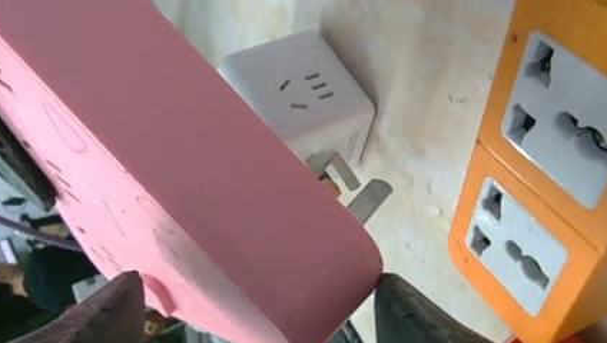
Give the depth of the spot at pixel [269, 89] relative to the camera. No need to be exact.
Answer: About 28 cm.
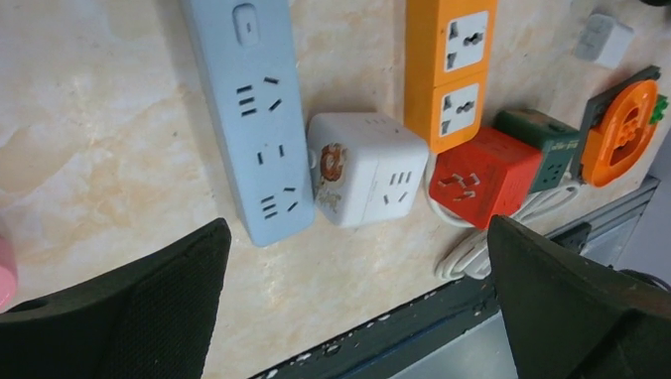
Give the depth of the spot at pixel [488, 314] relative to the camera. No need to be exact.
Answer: About 59 cm.
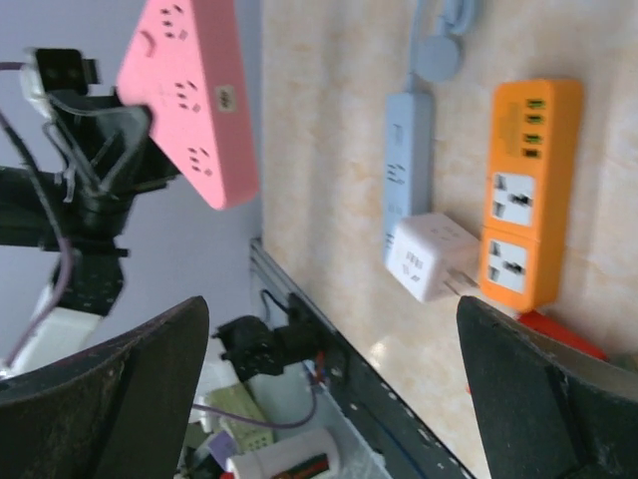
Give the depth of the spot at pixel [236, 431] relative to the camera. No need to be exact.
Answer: About 96 cm.
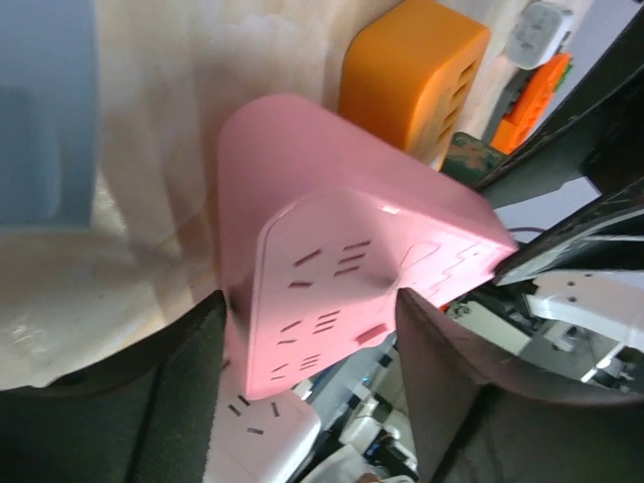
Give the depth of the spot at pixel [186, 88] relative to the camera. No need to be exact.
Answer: About 10 cm.
